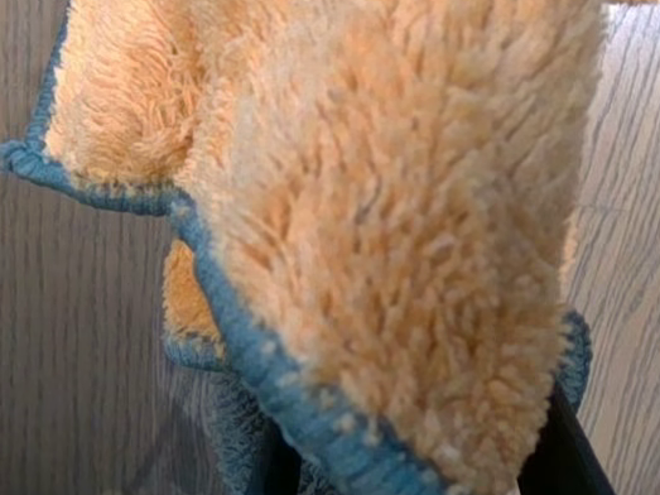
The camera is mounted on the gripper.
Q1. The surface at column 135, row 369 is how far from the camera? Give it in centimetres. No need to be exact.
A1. 47 centimetres.

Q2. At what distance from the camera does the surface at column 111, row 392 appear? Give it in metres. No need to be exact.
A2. 0.47 metres.

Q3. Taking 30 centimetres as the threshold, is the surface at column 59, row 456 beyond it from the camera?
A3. Yes.

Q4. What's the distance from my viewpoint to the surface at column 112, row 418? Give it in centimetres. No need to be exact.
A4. 48 centimetres.

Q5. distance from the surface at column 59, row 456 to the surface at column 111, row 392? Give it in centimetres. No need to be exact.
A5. 6 centimetres.

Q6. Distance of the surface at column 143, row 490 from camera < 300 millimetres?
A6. No.

